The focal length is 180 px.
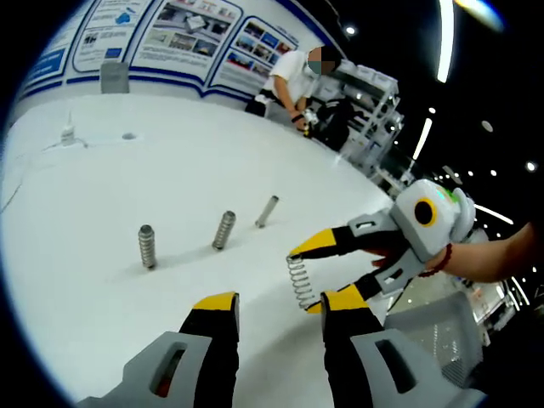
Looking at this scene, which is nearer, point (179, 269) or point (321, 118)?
point (179, 269)

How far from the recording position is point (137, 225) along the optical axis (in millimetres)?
173

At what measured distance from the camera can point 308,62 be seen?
1095mm

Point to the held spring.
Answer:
(297,281)

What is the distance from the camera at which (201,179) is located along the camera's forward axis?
309mm

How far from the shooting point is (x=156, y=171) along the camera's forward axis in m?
0.262

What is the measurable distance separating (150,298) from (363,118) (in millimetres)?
2498

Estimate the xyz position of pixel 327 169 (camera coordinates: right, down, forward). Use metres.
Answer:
(0.244, -0.191, 0.843)

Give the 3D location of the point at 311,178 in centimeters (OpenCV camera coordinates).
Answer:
(11.7, -10.6, 60.9)

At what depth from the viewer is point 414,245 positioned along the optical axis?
14.7 centimetres

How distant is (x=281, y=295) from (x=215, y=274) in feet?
0.278

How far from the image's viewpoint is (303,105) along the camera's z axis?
1.484 meters

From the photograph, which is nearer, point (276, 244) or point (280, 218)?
point (276, 244)

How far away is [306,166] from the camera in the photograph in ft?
2.276

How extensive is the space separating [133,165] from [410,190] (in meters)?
0.406

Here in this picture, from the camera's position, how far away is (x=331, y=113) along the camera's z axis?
82.12 inches

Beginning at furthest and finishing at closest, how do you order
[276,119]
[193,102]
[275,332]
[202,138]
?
[276,119], [193,102], [202,138], [275,332]

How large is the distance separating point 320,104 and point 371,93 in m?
0.814
